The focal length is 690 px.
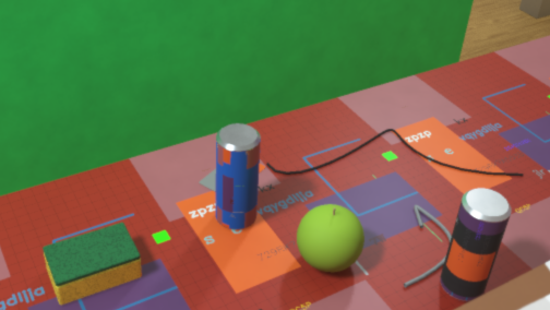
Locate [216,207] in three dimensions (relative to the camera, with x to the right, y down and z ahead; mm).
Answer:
(-74, 67, 877)

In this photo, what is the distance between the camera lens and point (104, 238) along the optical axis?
80.8cm

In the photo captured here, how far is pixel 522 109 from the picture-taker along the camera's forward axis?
3.732 feet

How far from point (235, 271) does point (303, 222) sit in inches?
4.00

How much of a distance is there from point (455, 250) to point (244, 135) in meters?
0.274

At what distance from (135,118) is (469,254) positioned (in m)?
0.830

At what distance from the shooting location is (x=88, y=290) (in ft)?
2.566

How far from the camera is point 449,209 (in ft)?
3.065

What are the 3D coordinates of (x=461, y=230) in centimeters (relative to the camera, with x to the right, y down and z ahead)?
(20.4, 8.3, 75.7)

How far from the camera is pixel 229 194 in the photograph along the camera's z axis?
0.842m

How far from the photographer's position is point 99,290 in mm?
791

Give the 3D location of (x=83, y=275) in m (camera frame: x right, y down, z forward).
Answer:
(-0.209, 0.131, 0.764)

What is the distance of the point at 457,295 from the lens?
0.803m

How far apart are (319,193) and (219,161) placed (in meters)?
0.183

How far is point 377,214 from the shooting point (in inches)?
36.16

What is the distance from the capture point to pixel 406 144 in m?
1.039
